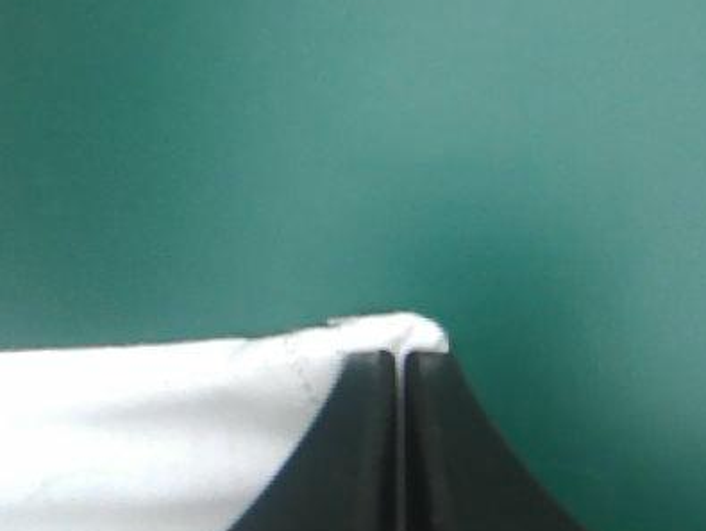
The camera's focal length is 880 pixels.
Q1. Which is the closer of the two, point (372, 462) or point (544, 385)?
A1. point (372, 462)

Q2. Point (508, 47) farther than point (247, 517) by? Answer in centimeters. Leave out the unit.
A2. 4.7

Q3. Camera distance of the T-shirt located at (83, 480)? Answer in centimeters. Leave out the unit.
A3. 13.1

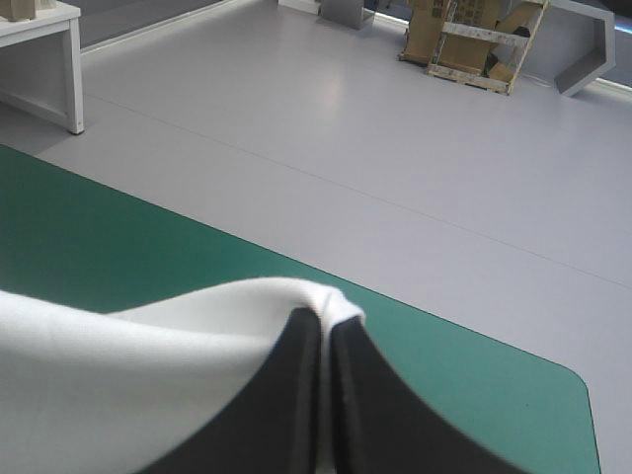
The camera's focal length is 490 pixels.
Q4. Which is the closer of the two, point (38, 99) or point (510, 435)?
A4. point (510, 435)

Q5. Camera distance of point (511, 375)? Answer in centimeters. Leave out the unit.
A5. 71.1

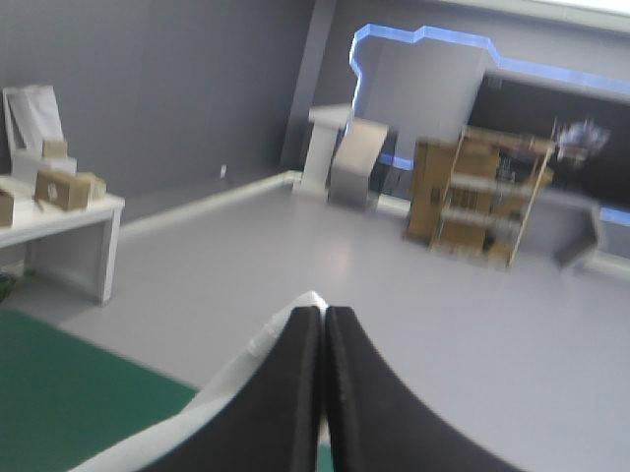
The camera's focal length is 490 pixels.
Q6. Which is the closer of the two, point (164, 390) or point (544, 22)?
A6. point (164, 390)

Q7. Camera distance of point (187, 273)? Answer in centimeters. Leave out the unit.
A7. 312.0

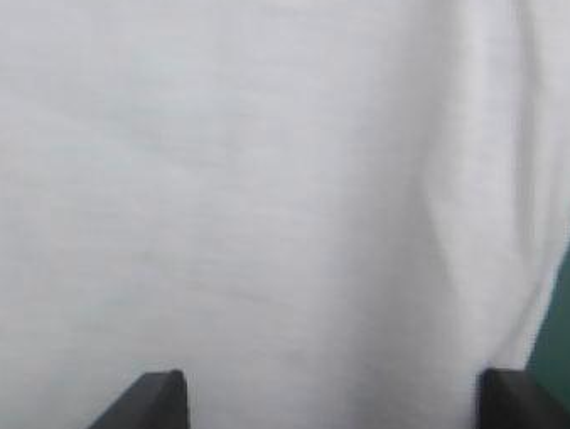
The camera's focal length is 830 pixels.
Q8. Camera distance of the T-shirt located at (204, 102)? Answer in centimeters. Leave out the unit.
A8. 13.4

